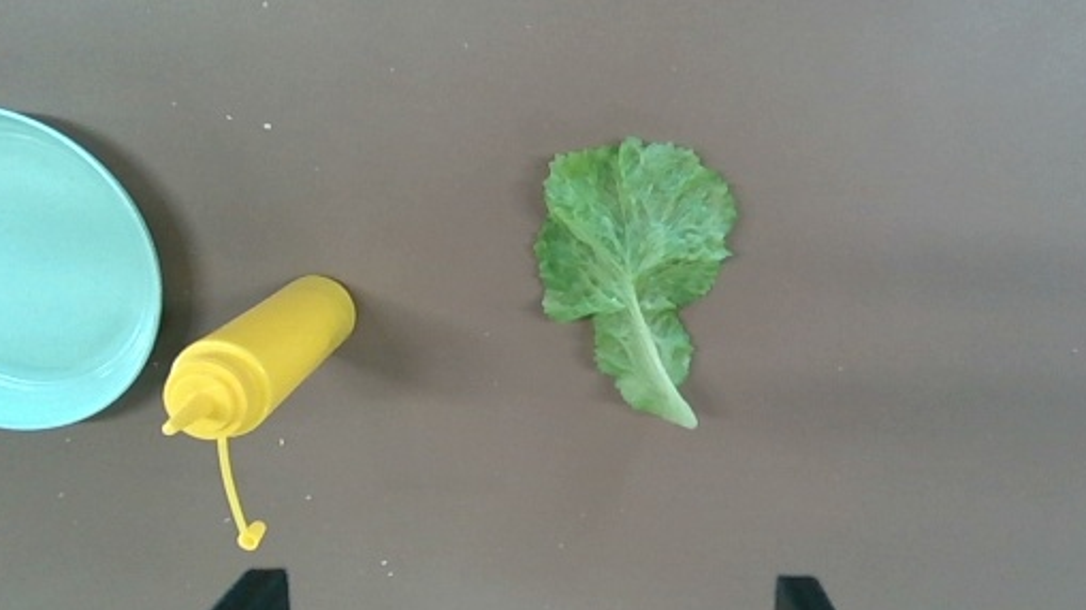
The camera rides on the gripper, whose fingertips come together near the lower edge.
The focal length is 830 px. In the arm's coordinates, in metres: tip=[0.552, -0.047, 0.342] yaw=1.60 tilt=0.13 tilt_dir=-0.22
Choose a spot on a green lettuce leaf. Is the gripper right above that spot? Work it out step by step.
Green lettuce leaf: at (628, 248)
Where the gripper would land: (588, 260)
Error right in the image ≈ 0.023 m
Error up in the image ≈ 0.008 m
Image right, in the arm's axes = (cos(yaw), sin(yaw)) = (cos(1.60), sin(1.60)) = (-0.029, 1.000)
Image up, in the arm's axes = (-sin(yaw), cos(yaw)) = (-1.000, -0.029)
Move = error right × image right + error up × image up = 0.023 × (-0.029, 1.000) + 0.008 × (-1.000, -0.029) = (-0.009, 0.023) m
New position = tip + move = (0.552, -0.047) + (-0.009, 0.023) = (0.543, -0.024) m
Distance to move = √((-0.009)² + 0.023²) = 0.025 m
Lined up (within 0.02 m)? 0.025 ≥ 0.02, so no
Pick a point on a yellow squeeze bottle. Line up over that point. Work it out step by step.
Yellow squeeze bottle: at (235, 374)
Where the gripper would land: (588, 260)
Error right in the image ≈ -0.153 m
Error up in the image ≈ -0.023 m
Image right, in the arm's axes = (cos(yaw), sin(yaw)) = (cos(1.60), sin(1.60)) = (-0.029, 1.000)
Image up, in the arm's axes = (-sin(yaw), cos(yaw)) = (-1.000, -0.029)
Move = error right × image right + error up × image up = -0.153 × (-0.029, 1.000) + (-0.023) × (-1.000, -0.029) = (0.027, -0.152) m
New position = tip + move = (0.552, -0.047) + (0.027, -0.152) = (0.579, -0.199) m
Distance to move = √(0.027² + (-0.152)²) = 0.154 m
Already lined up (within 0.02 m)? 0.154 ≥ 0.02, so no
